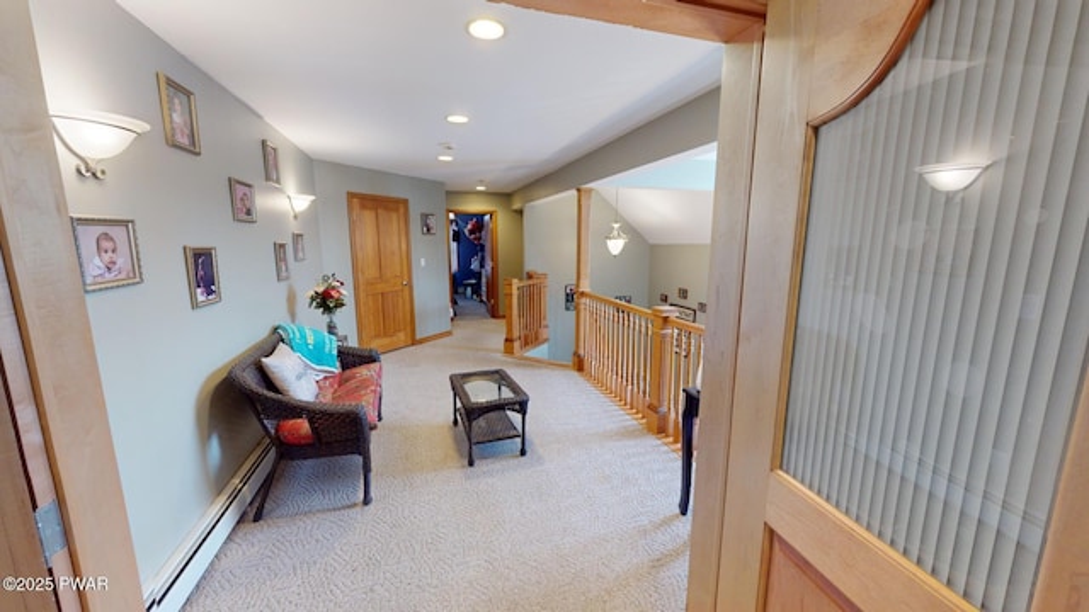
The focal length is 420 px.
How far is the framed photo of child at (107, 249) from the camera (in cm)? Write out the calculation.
Opposite edges: (101, 217), (112, 288)
Physical size ~ 25.2 cm
Size in the image = sqrt((112 - 101)**2 + (288 - 217)**2) = 72 px
Depth = focal length * physical size / size in the image = 420 * 25.2 / 72 = 147.0 cm
